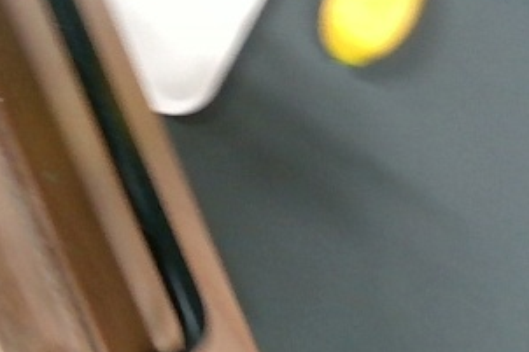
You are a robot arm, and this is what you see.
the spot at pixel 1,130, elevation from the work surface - 0.295 m
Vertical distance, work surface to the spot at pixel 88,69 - 0.286 m
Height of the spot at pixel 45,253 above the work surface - 0.298 m
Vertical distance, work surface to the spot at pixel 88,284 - 0.290 m
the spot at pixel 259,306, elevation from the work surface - 0.000 m
